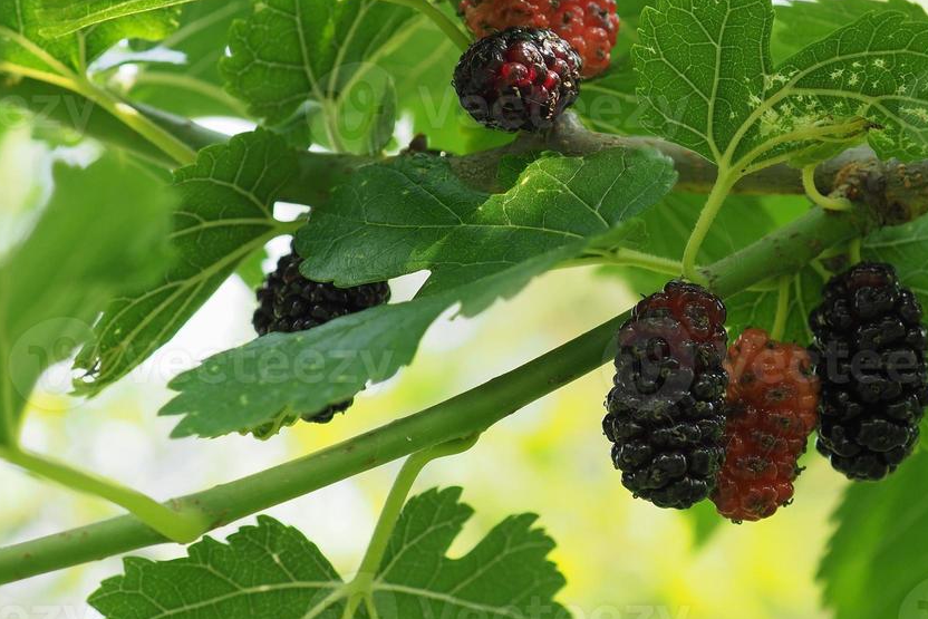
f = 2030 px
Taking depth into account, the green leaf at (403, 244) and the black mulberry at (869, 370) are 2.1 in apart.
In camera coordinates, the black mulberry at (869, 370) has a depth of 9.0 in.
From the viewpoint of this photo, point (35, 313) is 8.0 in away.
In camera coordinates, the green leaf at (403, 244) has a depth of 8.7 in.
Looking through the camera, the mulberry at (670, 398) is about 8.3 in away.
Point (35, 313) and the mulberry at (670, 398) sit about 2.6 in from each other.
Along the camera's viewing axis, point (152, 521) is 8.2 in out.
